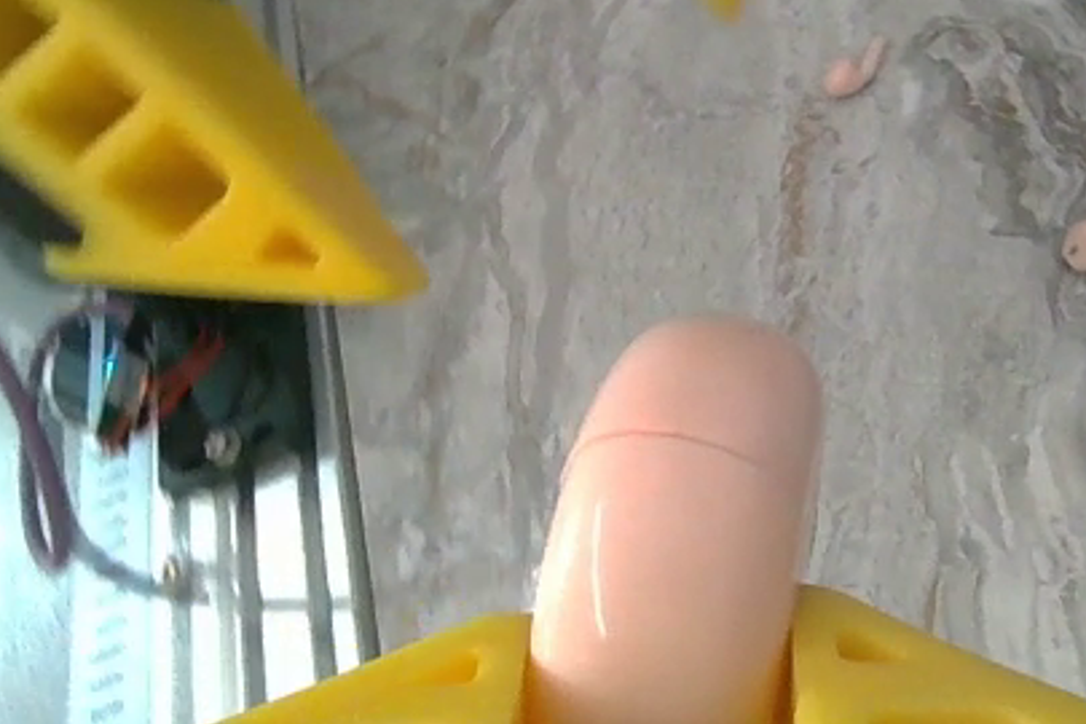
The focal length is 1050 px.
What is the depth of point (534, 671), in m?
0.08
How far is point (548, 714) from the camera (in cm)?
7.8
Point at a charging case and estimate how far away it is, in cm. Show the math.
Position in the image: (671, 561)
Edge pixels: (542, 570), (791, 612)
Size in pixels = √((791 − 542)² + (612 − 570)²) = 253 px
Actual size ≈ 1.9 cm
Distance = focal length × actual size / size in pixels = 1050 × 1.9 / 253 = 7.9 cm
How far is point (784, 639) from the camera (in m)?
0.08
